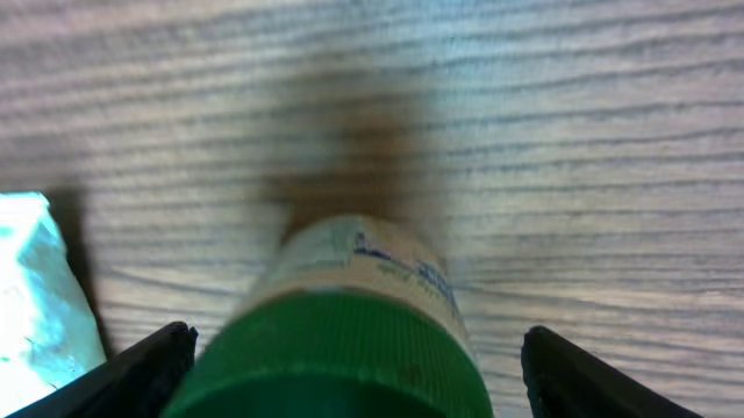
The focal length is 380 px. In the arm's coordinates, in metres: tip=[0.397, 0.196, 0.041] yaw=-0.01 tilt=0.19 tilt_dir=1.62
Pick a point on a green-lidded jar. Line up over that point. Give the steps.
Green-lidded jar: at (340, 344)
Spot straight below the gripper: (370, 270)
Error right in the image ≈ -0.003 m
Error up in the image ≈ 0.021 m (measured in the arm's xy plane; from this camera angle, the point appears below the landing spot)
Image right, in the arm's axes = (cos(yaw), sin(yaw)) = (cos(-0.01), sin(-0.01)) = (1.000, -0.010)
Image up, in the arm's axes = (-sin(yaw), cos(yaw)) = (0.010, 1.000)
Move = error right × image right + error up × image up = -0.003 × (1.000, -0.010) + 0.021 × (0.010, 1.000) = (-0.003, 0.021) m
New position = tip + move = (0.397, 0.196) + (-0.003, 0.021) = (0.394, 0.217) m
Distance to move = √((-0.003)² + 0.021²) = 0.021 m
Lined up to begin with (within 0.02 m)? 0.021 ≥ 0.02, so no
